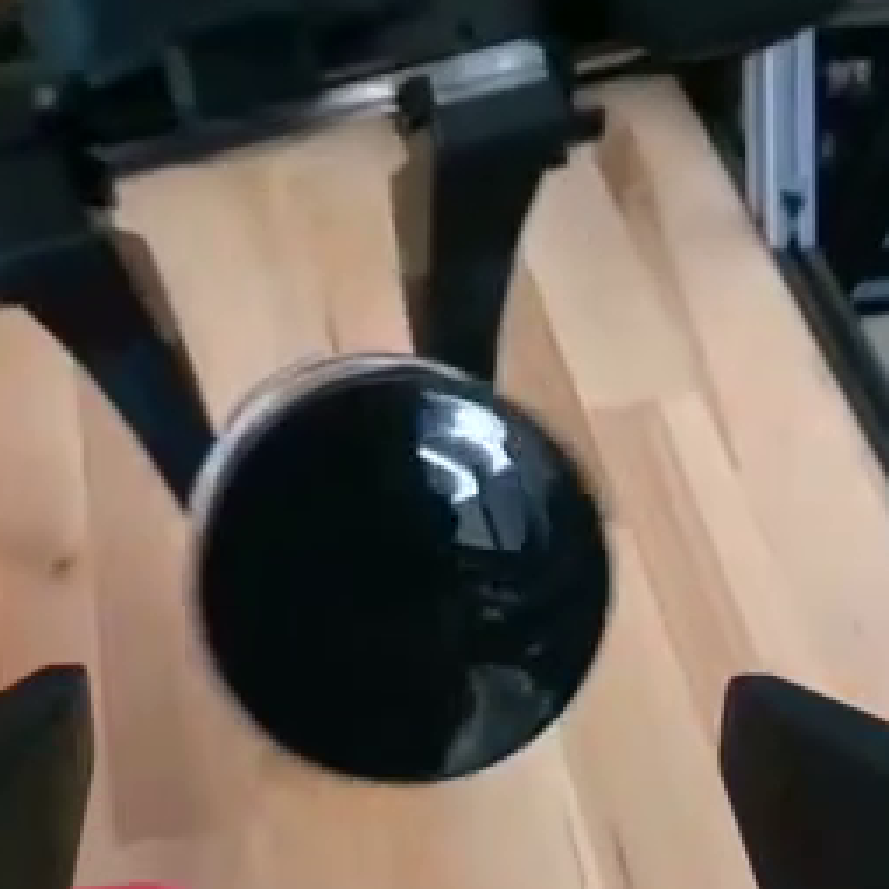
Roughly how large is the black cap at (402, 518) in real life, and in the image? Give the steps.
Actual span ≈ 4.4 cm
Opposite edges: (402, 358), (402, 782)
Span in the image = 782 - 358 = 424 px
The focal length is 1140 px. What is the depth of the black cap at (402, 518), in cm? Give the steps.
Depth = focal length × actual span / span in the image = 1140 × 4.4 / 424 = 11.8 cm
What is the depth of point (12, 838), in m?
0.086
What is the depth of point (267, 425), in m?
0.116
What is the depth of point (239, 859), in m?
0.321
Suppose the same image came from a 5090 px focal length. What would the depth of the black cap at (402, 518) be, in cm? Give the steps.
Depth = focal length × actual span / span in the image = 5090 × 4.4 / 424 = 52.8 cm
